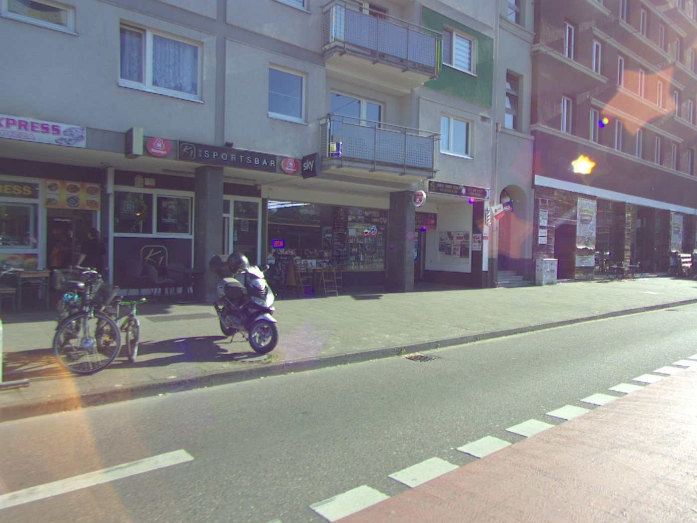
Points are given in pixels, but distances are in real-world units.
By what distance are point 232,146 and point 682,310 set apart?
504 inches

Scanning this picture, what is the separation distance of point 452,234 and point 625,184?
1153 cm

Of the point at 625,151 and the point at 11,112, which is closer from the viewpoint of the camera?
the point at 11,112

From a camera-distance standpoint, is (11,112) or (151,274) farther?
(151,274)

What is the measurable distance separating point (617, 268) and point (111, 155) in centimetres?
2205

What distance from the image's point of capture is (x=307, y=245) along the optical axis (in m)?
16.0

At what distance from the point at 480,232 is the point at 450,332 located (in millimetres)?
9891

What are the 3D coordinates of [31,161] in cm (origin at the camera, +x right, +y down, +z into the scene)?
(-721, -220, 1149)

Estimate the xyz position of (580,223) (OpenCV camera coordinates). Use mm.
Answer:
(10368, -1661, 21616)

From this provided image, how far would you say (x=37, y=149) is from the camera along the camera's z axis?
10.5m

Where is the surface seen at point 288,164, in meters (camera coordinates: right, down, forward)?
(-1.50, -2.33, 12.40)

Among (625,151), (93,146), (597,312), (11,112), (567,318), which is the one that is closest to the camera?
(11,112)

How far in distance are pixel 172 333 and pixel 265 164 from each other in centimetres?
544

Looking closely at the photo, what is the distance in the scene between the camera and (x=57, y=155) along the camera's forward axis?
10975 mm

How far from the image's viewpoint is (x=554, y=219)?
20.3 metres

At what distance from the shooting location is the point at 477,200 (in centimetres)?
1807

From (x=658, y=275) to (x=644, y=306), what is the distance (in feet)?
49.1

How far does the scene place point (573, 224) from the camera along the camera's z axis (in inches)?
859

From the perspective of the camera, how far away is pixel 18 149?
10.5m

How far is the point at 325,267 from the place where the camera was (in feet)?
44.6

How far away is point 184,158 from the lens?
11.2 m

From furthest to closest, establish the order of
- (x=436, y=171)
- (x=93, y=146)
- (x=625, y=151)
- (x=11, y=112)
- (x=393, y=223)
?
(x=625, y=151)
(x=393, y=223)
(x=436, y=171)
(x=93, y=146)
(x=11, y=112)
